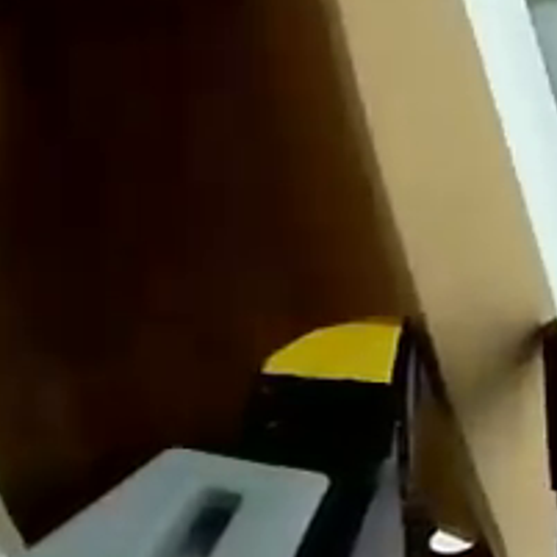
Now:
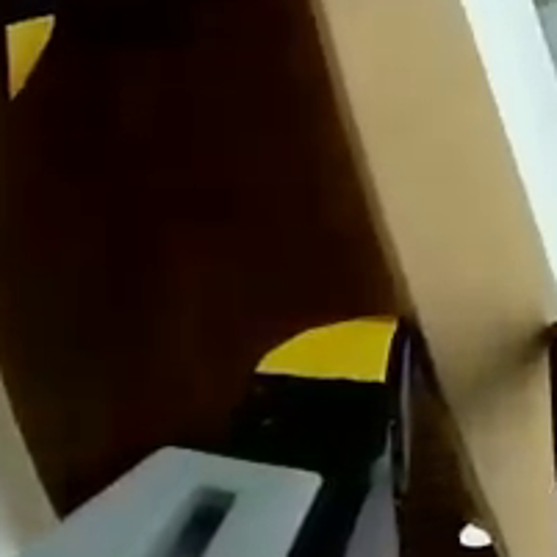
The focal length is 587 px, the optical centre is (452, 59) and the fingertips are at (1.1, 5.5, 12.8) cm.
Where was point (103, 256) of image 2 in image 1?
[73, 246]
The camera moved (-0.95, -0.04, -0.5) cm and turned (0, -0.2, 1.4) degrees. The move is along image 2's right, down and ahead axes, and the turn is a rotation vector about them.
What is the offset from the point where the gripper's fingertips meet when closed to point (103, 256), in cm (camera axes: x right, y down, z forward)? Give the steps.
Same point in image 1: (73, 246)
Lens distortion: too large to triangulate
Estimated depth ~ 24.3 cm
Right of the camera ~ -17.4 cm
Down from the camera ~ 9.8 cm
From the fingertips = (right, down, depth) - fingertips = (-17.4, 9.8, 24.3) - (1.1, 5.5, 12.8) = (-18.5, 4.3, 11.5) cm
If I closed now, would that point be between the fingertips? no
